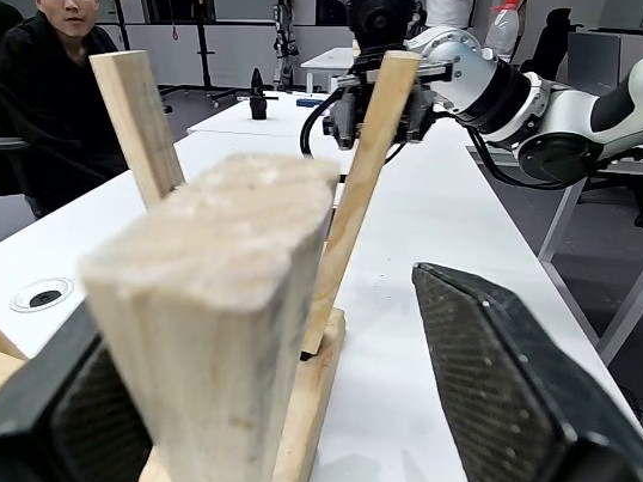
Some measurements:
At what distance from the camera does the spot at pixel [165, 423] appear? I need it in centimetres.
Around 6.7 centimetres.
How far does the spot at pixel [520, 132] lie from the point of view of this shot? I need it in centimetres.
Around 36.5 centimetres.
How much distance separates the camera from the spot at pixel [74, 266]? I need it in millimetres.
Around 440 millimetres.
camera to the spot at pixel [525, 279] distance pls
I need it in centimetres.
Around 43.5 centimetres.
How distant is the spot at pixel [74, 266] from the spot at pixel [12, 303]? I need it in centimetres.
Around 7.6 centimetres.
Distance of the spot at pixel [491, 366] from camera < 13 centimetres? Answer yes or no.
Yes.
